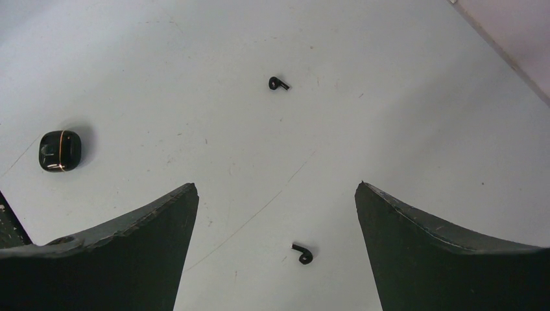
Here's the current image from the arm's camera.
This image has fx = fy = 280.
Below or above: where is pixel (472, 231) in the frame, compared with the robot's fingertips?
In the frame, pixel (472, 231) is below the robot's fingertips.

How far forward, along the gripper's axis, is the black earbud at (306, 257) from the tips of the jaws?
Looks like 44 mm.

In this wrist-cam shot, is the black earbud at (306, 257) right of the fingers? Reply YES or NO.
YES

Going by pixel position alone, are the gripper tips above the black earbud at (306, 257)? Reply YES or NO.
YES.

